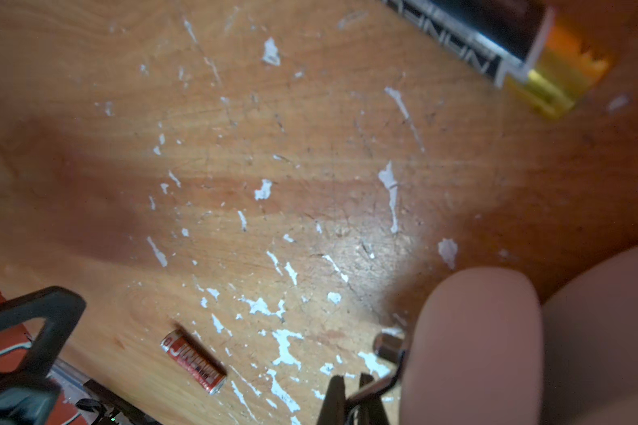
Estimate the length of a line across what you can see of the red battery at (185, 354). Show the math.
Physical size ≈ 4.9 cm
Opposite edges: (167, 336), (220, 387)
Size in pixels = sqrt((220 - 167)^2 + (387 - 336)^2) = 74 px
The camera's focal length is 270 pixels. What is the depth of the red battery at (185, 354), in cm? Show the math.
Distance = focal length * physical size / size in pixels = 270 * 4.9 / 74 = 17.9 cm
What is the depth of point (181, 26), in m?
0.095
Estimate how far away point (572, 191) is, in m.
0.066
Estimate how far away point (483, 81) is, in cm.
6.5
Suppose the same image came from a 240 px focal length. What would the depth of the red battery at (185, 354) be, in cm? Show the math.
Distance = focal length * physical size / size in pixels = 240 * 4.9 / 74 = 15.9 cm
